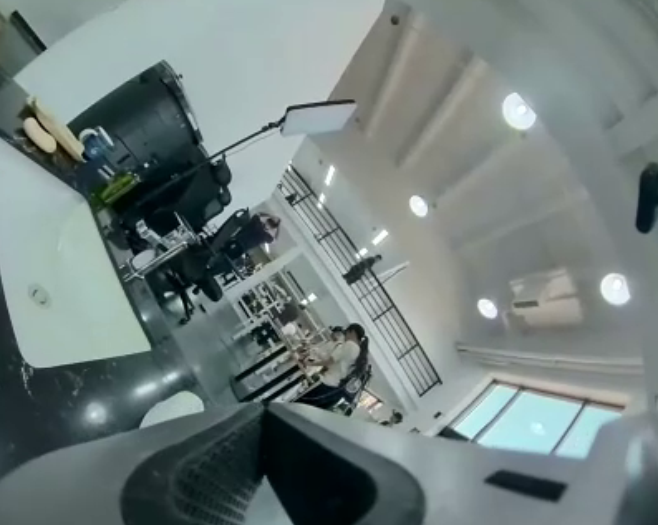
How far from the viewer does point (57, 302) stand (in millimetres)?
205

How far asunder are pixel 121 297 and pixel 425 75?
251.36 inches

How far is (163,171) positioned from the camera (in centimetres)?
149.7

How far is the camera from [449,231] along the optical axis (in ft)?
21.910

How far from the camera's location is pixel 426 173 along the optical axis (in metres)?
6.284

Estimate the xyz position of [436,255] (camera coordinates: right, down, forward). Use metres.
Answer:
(2.890, -0.191, 6.798)

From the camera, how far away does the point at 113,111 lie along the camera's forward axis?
932 mm

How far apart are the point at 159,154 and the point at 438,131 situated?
5.834m

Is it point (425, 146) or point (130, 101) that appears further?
point (425, 146)

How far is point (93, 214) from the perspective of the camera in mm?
438

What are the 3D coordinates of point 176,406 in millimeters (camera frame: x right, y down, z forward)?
(-210, 212, 281)

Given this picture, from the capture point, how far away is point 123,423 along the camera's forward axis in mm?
205

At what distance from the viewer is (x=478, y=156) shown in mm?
5002

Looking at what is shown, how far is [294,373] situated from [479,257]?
5.766 m

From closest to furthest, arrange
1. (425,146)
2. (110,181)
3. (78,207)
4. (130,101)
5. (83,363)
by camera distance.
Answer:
(83,363)
(78,207)
(110,181)
(130,101)
(425,146)

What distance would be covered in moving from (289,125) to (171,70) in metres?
0.756

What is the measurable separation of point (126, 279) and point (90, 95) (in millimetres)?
946

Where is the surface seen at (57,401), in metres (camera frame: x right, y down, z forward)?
(-0.257, 0.140, 0.130)

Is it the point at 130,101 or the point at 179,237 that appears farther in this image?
the point at 130,101

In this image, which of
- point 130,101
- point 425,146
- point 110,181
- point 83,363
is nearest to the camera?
point 83,363

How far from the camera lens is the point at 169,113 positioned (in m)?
1.157

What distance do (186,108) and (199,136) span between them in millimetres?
257

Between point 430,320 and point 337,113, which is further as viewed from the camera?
point 430,320
